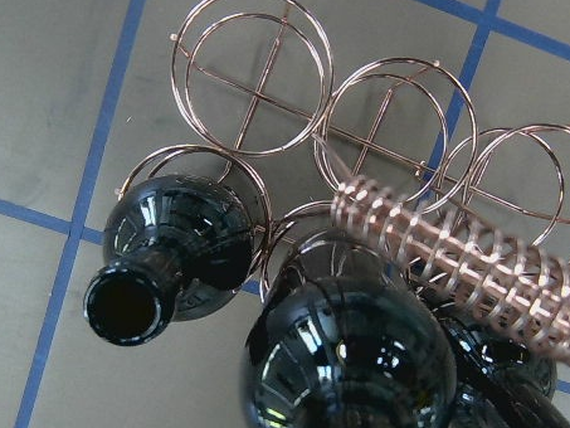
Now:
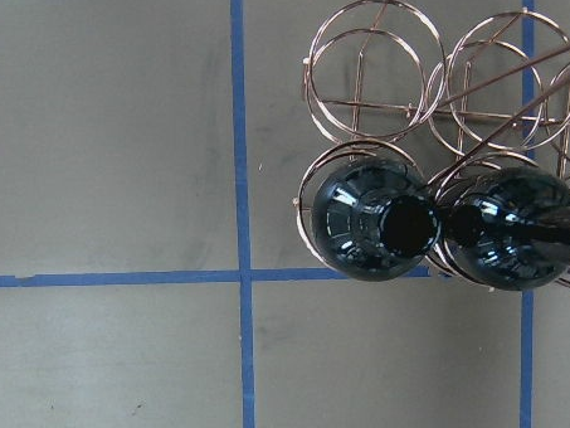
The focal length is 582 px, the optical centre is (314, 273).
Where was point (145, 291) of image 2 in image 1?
out of view
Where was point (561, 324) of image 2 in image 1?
hidden
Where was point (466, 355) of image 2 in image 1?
hidden
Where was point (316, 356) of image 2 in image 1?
hidden
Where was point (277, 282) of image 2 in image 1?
hidden
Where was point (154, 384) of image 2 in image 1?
out of view
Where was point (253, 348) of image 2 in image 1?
[61, 309]
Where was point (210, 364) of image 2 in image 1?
[9, 310]
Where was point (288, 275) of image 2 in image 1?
hidden
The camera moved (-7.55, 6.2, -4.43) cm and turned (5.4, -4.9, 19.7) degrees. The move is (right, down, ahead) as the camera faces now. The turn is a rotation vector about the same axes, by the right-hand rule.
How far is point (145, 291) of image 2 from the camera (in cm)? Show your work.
In image 1: out of view, so can't triangulate
Depth by eye: about 48.6 cm
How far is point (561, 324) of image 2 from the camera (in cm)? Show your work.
In image 1: hidden, so can't triangulate
Depth by eye: about 49.6 cm
